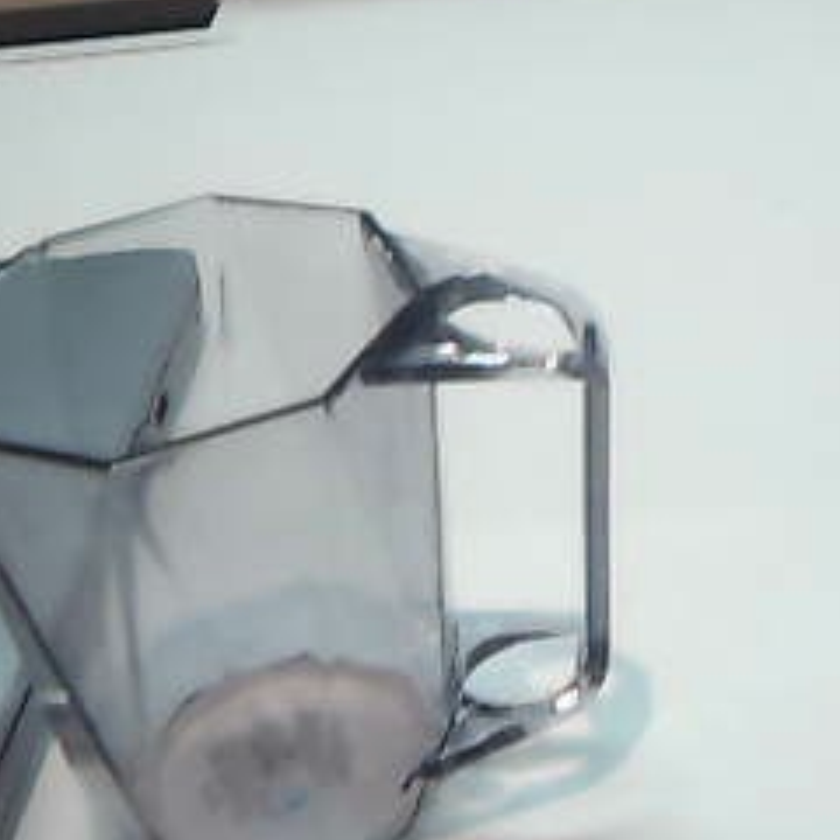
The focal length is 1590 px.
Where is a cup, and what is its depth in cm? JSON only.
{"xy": [309, 652], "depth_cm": 25.2}
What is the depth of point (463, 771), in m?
0.301
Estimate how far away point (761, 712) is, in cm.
30.5
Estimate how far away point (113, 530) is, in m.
0.229
